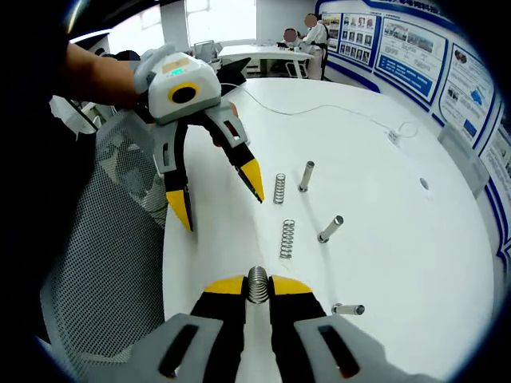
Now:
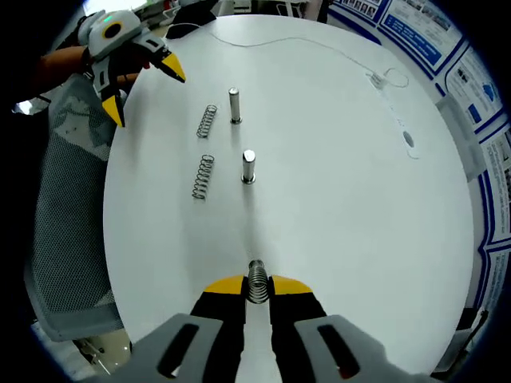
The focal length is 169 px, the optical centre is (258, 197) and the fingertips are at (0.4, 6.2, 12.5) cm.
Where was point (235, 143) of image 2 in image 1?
[308, 209]
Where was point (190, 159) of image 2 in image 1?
[269, 225]
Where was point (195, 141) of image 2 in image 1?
[272, 208]
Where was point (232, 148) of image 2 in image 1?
[307, 213]
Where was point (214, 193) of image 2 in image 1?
[298, 253]
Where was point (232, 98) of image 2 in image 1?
[308, 170]
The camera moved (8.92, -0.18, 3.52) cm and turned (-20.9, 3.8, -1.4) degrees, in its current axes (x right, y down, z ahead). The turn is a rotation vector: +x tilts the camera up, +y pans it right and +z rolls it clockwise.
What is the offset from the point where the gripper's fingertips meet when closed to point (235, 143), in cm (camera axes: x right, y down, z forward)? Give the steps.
Same point in image 1: (308, 209)
Lens distortion: small
With the camera's turn undone = (308, 209) rotated by (20.9, -3.8, 1.4) degrees = (298, 147)
Disparity in x = 298 - 235 = 63 px
Pixels from centre = 298 - 258 = 40 px
Depth = (focal length · move right - pixels from centre · move ahead) / disparity = (169 · 8.92 - 40 · 3.52) / 63 = (1507.48 - 140.8) / 63 = 1366.68 / 63 = 21.7 cm
Right of the camera ≈ -3.0 cm
Down from the camera ≈ -7.3 cm
Offset = (right, down, depth) - fingertips = (-3.0, -7.3, 21.7) - (0.4, 6.2, 12.5) = (-3.4, -13.5, 9.2) cm
Between the fingers? no
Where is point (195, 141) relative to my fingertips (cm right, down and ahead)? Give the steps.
Same point in image 1: (272, 208)
Lens distortion: too large to triangulate
Depth by eye ≈ 20.7 cm
Right of the camera ≈ -8.5 cm
Down from the camera ≈ -7.6 cm
Offset = (right, down, depth) - fingertips = (-8.5, -7.6, 20.7) - (0.4, 6.2, 12.5) = (-8.9, -13.8, 8.2) cm
Between the fingers? no
